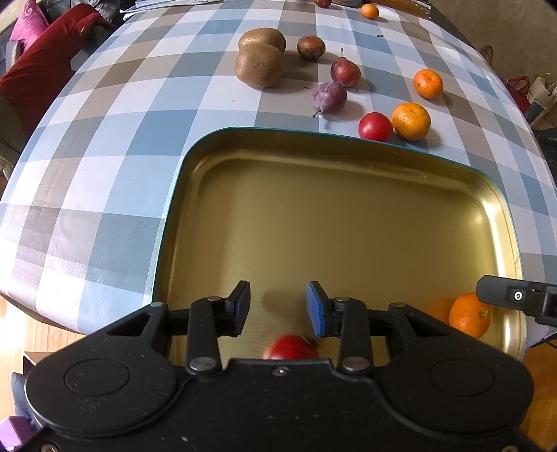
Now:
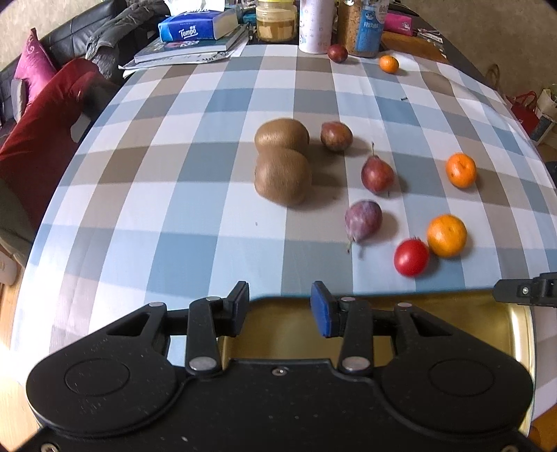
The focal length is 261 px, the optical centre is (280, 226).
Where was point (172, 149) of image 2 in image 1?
[166, 58]
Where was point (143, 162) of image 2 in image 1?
[138, 68]
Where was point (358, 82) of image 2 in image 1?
[338, 21]
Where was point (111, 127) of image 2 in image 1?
[111, 50]
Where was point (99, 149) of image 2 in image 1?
[98, 66]
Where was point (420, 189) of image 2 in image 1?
[387, 93]
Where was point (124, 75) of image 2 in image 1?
[125, 18]
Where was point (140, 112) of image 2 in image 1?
[139, 38]
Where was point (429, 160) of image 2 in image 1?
[398, 76]
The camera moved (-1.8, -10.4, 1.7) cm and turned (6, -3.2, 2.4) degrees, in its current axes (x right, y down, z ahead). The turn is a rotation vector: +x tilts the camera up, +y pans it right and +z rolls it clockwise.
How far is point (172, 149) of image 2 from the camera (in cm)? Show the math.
Match in image 1: (166, 58)
Lens distortion: too large to triangulate
Depth by eye ≈ 30.7 cm
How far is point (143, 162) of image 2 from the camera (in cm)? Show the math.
Match in image 1: (138, 68)
Lens distortion: too large to triangulate
Depth by eye ≈ 29.8 cm
